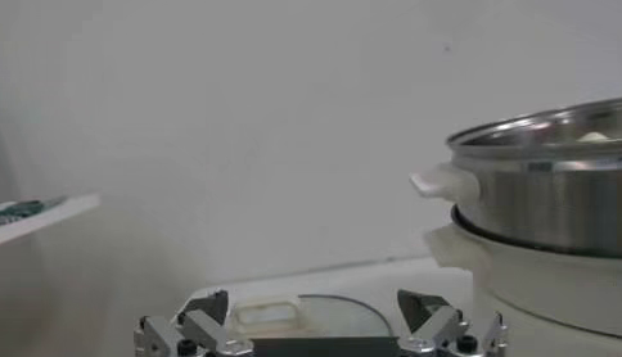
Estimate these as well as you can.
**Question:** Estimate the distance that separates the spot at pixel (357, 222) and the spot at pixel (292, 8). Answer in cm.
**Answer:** 35.9cm.

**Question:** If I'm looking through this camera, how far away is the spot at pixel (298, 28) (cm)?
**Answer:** 66.9cm.

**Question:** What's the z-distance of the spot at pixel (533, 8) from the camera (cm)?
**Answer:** 63.5cm.

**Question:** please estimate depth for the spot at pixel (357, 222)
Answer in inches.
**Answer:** 28.2in.

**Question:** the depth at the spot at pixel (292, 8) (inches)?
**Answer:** 26.2in.

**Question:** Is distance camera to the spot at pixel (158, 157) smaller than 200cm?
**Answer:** Yes.

